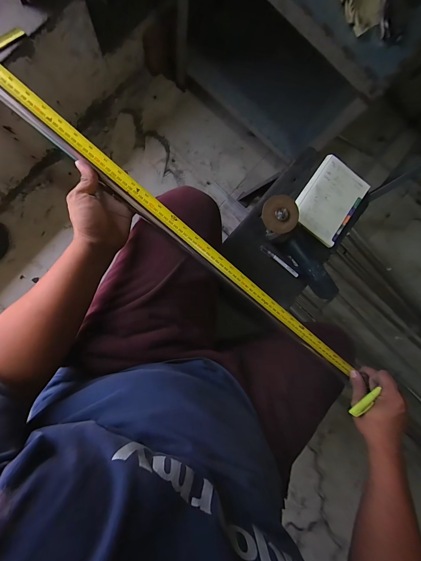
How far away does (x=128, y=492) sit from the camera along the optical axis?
0.657 ft

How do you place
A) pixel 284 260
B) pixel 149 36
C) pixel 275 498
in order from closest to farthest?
pixel 275 498 < pixel 284 260 < pixel 149 36

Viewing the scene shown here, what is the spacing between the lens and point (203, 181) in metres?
1.076

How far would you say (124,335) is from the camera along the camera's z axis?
1.366ft

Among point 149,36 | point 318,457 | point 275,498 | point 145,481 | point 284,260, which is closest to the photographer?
point 145,481

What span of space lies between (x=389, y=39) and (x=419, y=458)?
124.7 cm

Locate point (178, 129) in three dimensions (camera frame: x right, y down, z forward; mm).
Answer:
(-131, -623, 1057)

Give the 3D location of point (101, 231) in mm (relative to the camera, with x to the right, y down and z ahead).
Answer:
(-168, -76, 395)

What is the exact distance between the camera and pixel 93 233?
1.272ft

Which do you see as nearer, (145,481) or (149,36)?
(145,481)

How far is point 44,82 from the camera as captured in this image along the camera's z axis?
2.481ft

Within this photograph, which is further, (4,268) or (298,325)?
(4,268)

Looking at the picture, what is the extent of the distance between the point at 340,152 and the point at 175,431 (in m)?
1.302

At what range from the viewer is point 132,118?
1.034 m

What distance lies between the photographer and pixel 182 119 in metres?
1.062

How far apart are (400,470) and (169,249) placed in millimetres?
504

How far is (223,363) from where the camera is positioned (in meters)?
0.489

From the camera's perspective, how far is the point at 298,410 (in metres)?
0.528

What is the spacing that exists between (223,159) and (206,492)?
3.576 feet

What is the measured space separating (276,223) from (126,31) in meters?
0.878

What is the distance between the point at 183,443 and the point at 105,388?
13.1 centimetres

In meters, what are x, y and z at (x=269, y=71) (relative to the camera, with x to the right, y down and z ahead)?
(0.231, -0.825, 1.008)

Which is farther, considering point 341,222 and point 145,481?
point 341,222
